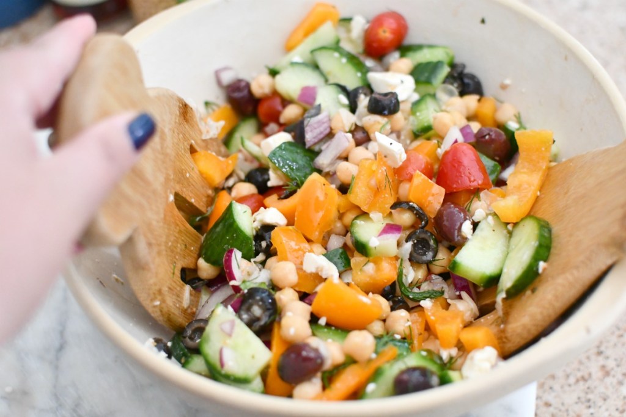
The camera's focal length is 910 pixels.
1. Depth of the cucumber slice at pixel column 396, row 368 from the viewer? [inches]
15.9 inches
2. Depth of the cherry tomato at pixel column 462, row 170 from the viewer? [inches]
18.5 inches
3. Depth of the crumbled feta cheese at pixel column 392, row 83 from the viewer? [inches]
20.5 inches
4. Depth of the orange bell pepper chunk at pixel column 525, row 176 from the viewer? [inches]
18.6 inches
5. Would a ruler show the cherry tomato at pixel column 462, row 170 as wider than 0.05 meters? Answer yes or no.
no
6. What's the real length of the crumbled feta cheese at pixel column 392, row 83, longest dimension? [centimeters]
2.8 centimeters
